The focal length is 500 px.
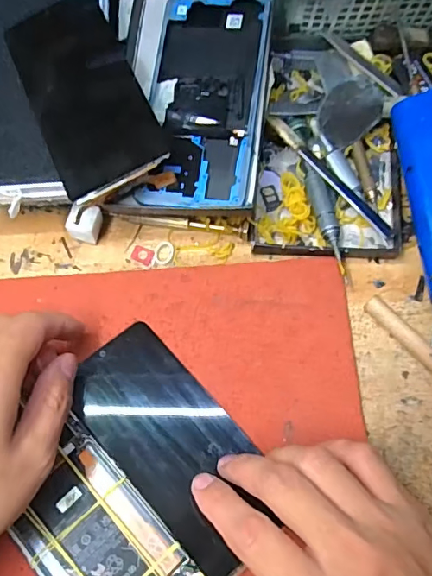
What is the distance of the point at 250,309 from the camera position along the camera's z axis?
0.325m

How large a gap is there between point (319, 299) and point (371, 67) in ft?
0.567

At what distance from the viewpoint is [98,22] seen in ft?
1.095

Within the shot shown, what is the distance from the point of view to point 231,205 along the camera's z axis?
313mm

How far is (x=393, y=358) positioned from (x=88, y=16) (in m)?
0.293

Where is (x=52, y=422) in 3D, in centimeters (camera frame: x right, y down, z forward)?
(-8.5, 7.0, 25.4)

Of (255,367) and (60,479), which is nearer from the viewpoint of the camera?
(60,479)

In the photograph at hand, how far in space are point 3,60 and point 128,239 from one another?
0.460 ft

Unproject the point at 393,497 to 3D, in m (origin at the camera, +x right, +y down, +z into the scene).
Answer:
(0.084, 0.100, 0.236)

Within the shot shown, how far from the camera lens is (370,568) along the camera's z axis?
20.3 cm

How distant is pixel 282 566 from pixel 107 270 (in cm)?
21.4

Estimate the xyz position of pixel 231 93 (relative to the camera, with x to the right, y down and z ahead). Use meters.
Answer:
(0.010, -0.125, 0.333)

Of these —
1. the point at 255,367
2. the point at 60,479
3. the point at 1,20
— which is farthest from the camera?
the point at 1,20

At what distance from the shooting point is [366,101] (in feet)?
1.122

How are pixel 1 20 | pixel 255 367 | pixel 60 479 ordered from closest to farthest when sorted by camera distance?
pixel 60 479 < pixel 255 367 < pixel 1 20

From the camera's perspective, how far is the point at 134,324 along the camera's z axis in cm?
32.4

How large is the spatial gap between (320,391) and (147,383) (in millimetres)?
105

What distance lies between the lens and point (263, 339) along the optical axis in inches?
12.50

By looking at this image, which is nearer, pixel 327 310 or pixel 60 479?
pixel 60 479

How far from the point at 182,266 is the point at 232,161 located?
7.6 cm

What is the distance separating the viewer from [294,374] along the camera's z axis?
12.16 inches

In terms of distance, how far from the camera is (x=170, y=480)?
28.3 cm
